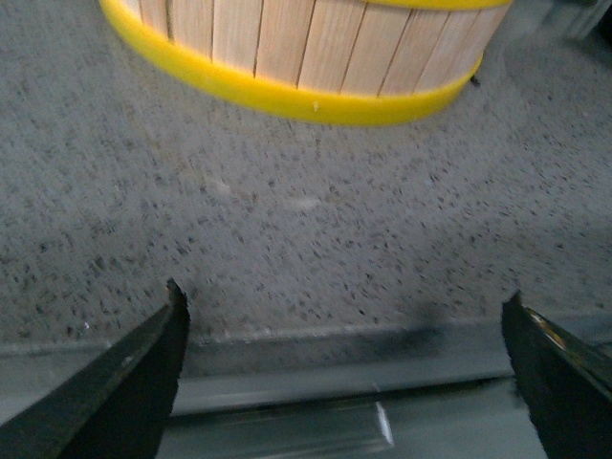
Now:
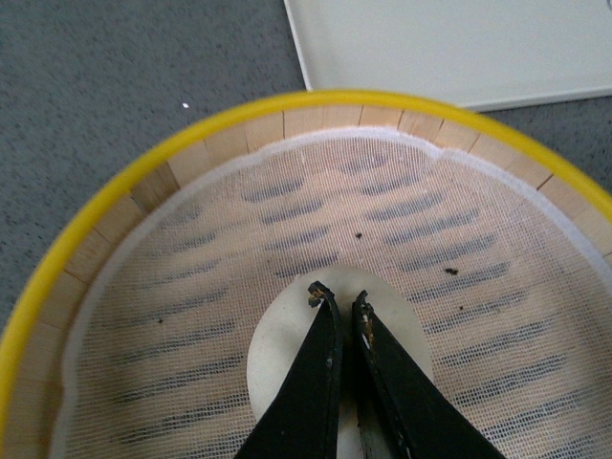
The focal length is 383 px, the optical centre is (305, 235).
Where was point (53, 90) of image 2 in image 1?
out of view
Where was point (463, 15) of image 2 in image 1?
out of view
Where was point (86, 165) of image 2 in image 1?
out of view
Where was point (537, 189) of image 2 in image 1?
out of view
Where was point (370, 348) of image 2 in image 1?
on the gripper
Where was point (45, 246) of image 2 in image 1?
out of view
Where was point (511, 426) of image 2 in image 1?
out of view
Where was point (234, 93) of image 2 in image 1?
out of view
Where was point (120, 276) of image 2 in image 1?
out of view
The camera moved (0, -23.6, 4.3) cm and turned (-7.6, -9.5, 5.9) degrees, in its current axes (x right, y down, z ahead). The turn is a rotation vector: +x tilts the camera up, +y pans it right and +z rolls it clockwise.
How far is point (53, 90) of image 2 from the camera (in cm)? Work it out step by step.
In image 1: out of view, so can't triangulate
Estimated depth: about 24.5 cm
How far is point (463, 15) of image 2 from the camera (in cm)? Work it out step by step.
In image 1: out of view, so can't triangulate
Estimated depth: about 28.8 cm
